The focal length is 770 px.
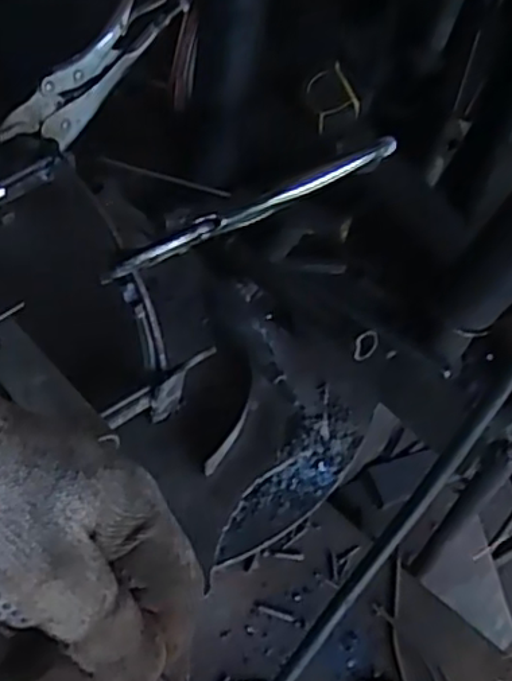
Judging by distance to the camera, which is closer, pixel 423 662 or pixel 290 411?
pixel 290 411

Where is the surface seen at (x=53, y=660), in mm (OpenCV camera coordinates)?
(-68, 107, 259)

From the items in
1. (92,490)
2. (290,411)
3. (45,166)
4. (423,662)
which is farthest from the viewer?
(423,662)

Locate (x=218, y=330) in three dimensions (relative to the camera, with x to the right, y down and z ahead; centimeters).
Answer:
(-2.7, -0.8, 56.6)

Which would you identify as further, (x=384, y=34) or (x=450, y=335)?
(x=384, y=34)

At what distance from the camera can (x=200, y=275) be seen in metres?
0.592

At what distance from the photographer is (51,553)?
0.240 m

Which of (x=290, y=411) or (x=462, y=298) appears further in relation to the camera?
(x=462, y=298)

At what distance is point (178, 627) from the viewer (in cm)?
27.7

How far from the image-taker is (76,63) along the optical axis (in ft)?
1.696

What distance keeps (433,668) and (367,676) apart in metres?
0.064

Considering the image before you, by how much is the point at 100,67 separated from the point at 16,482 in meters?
0.382

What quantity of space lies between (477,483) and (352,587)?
175 millimetres

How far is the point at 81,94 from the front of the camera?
524 mm

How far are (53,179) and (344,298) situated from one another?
0.278 m

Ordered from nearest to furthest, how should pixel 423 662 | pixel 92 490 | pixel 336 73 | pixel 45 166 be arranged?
pixel 92 490
pixel 45 166
pixel 336 73
pixel 423 662

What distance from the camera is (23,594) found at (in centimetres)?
23.6

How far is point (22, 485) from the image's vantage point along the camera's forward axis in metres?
0.242

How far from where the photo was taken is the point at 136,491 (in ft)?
0.882

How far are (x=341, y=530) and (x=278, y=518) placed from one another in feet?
1.142

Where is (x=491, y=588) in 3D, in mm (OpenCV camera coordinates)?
(356, 377, 1218)

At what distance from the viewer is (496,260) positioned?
0.552 m

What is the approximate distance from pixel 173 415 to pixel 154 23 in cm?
28.6
